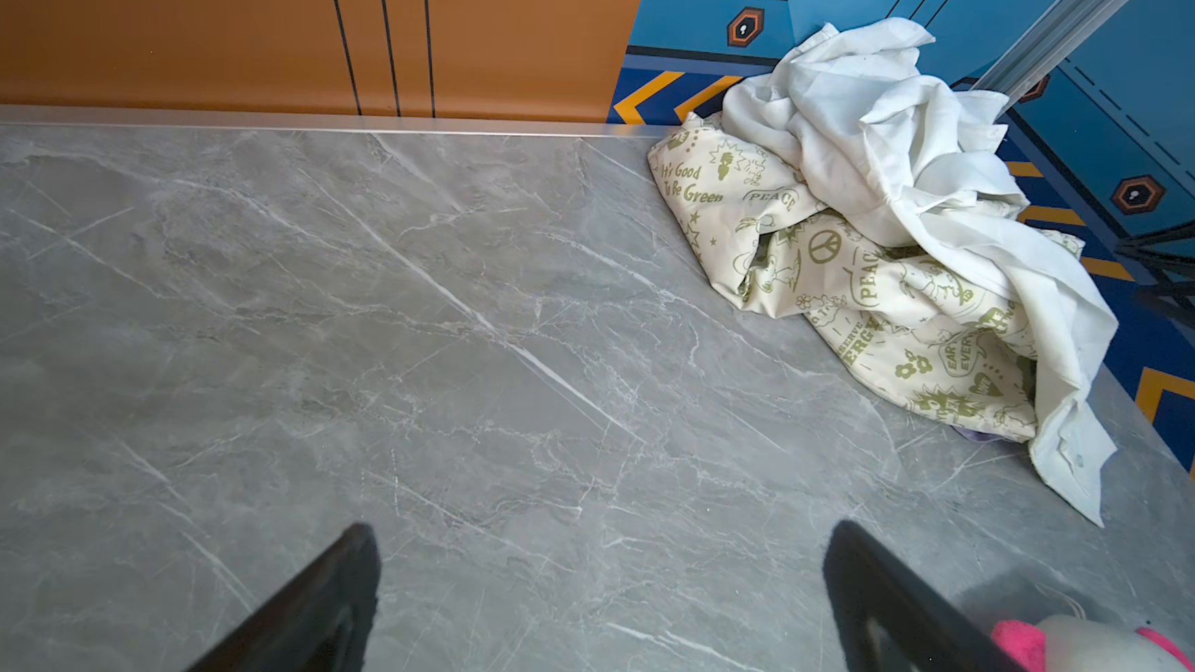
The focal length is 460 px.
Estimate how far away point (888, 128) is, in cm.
39.0
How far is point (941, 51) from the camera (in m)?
0.63
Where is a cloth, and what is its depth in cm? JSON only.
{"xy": [844, 195], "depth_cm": 39.4}
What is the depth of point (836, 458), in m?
0.40
